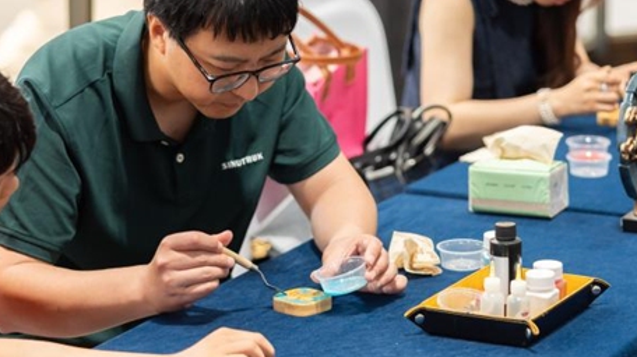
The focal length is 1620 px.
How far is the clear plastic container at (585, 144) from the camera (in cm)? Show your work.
Edges: (564, 141), (611, 144)
Real size ≈ 8.5 cm
Apparent size = sqrt((611 - 564)^2 + (144 - 141)^2) = 47 px
Depth = focal length * real size / apparent size = 1620 * 8.5 / 47 = 293.0 cm
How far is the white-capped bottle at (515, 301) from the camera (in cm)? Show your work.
Edges: (517, 279), (517, 319)
Real size ≈ 4.8 cm
Apparent size = 319 - 279 = 40 px
Depth = focal length * real size / apparent size = 1620 * 4.8 / 40 = 194.4 cm
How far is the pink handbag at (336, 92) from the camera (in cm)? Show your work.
Edges: (311, 12), (348, 157)
Real size ≈ 30.7 cm
Apparent size = sqrt((348 - 311)^2 + (157 - 12)^2) = 150 px
Depth = focal length * real size / apparent size = 1620 * 30.7 / 150 = 331.6 cm
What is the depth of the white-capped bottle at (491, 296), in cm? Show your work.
Edges: (494, 276), (491, 316)
Real size ≈ 4.9 cm
Apparent size = sqrt((494 - 491)^2 + (316 - 276)^2) = 40 px
Depth = focal length * real size / apparent size = 1620 * 4.9 / 40 = 198.5 cm
